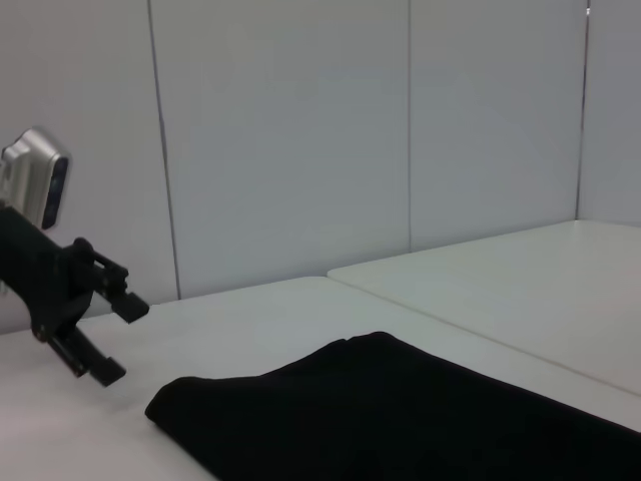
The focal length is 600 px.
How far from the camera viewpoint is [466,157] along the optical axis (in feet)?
3.31

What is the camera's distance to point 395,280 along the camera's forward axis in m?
0.83

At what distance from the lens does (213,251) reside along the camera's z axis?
805mm

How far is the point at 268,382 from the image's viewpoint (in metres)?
0.51

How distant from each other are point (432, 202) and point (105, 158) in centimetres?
51.5

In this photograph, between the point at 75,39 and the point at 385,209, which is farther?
the point at 385,209

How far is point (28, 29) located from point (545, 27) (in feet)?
2.62

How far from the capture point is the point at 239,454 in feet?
1.35

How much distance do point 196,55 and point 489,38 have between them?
49.0 cm

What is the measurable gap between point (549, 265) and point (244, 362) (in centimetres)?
50.3

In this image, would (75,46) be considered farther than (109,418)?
Yes

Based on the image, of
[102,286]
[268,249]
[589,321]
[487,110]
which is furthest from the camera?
[487,110]

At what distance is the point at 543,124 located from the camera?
108.4cm

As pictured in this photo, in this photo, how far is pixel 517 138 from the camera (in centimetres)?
106.0

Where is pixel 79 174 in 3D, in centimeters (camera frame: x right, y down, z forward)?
(-28.4, -7.8, 70.3)

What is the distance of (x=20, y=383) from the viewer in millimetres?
546

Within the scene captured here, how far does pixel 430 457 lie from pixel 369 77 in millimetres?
611

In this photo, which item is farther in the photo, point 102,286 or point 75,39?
point 75,39

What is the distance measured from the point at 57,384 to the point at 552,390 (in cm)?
42.1

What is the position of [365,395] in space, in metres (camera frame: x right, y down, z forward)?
(0.031, 0.123, 0.489)

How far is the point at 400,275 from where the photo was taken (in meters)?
0.86

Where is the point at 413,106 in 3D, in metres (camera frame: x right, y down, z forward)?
(0.133, -0.208, 0.931)

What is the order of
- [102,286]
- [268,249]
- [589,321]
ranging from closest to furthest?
[102,286], [589,321], [268,249]
